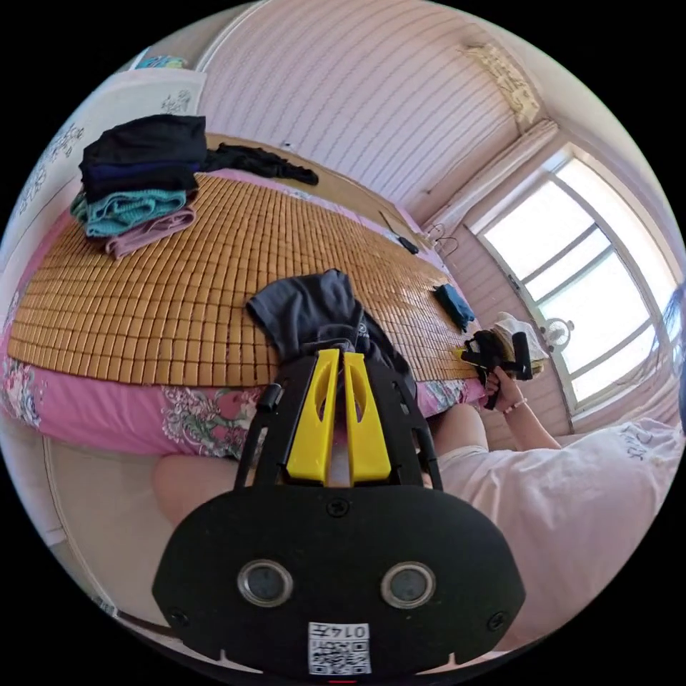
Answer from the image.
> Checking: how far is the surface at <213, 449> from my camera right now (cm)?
The surface at <213, 449> sits about 28 cm away.
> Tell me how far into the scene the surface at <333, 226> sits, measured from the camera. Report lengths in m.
0.82 m from the camera.
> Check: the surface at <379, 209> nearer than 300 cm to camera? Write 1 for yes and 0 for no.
1
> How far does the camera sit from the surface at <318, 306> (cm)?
Approximately 51 cm.
